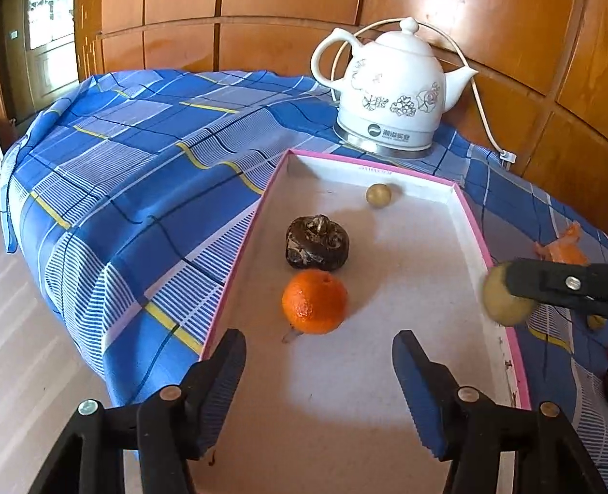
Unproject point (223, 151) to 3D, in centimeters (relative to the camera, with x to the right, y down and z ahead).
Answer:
(-10.0, -11.8, 34.7)

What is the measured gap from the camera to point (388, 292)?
0.699 ft

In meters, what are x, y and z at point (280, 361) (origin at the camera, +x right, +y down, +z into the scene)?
(-0.015, 0.068, 0.167)

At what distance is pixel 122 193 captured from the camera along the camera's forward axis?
0.252 m

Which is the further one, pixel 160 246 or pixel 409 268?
pixel 409 268

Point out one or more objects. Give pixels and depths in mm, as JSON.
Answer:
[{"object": "tray", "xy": [427, 257], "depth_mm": 243}, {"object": "small yellowish fruit", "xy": [377, 195], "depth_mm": 275}, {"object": "dark lumpy fruit", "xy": [317, 242], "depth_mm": 209}]

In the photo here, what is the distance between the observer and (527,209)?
0.343 meters

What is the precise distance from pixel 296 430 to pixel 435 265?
174 mm

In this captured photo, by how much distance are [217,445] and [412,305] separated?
16.1 centimetres

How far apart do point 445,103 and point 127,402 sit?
480 millimetres

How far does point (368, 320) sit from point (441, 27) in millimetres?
521

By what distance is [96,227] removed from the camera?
0.720ft

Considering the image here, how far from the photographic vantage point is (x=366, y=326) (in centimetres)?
19.0

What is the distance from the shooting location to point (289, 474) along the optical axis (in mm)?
120

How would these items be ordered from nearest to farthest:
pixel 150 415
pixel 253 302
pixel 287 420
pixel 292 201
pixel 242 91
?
pixel 150 415, pixel 287 420, pixel 253 302, pixel 292 201, pixel 242 91

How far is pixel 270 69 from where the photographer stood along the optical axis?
61.8 centimetres

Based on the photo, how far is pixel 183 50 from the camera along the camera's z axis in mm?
685

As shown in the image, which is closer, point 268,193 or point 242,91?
point 268,193
